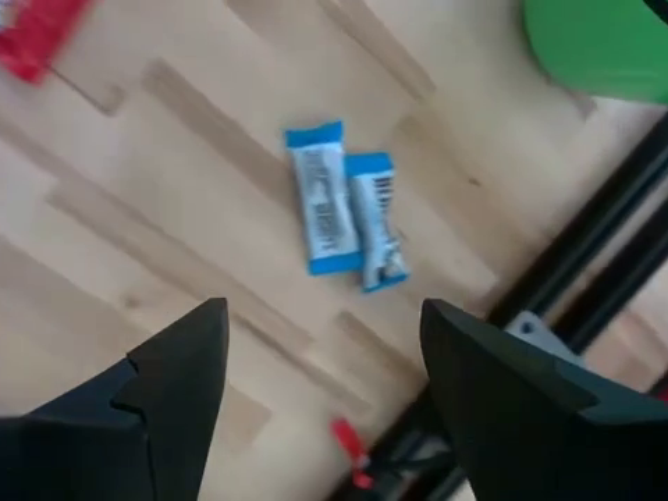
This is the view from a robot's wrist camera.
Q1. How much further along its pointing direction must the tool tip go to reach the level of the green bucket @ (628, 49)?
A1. 13.0cm

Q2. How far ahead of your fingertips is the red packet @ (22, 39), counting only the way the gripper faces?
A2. 14.5cm

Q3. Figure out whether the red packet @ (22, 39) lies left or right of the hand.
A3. left

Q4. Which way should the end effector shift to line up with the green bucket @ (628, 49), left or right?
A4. right

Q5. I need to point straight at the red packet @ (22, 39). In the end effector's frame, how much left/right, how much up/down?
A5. 14.4cm to the left / 7.4cm up

